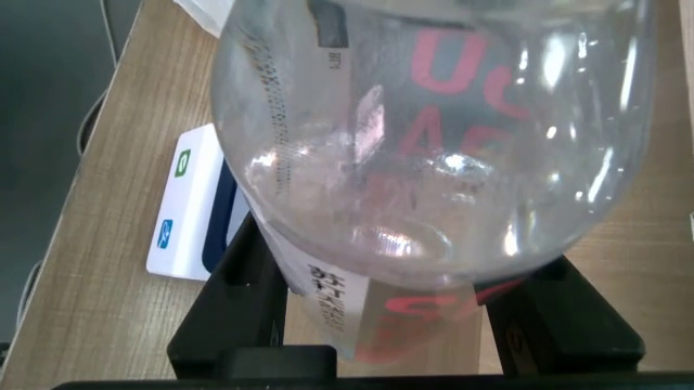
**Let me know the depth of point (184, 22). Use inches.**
10.6 inches

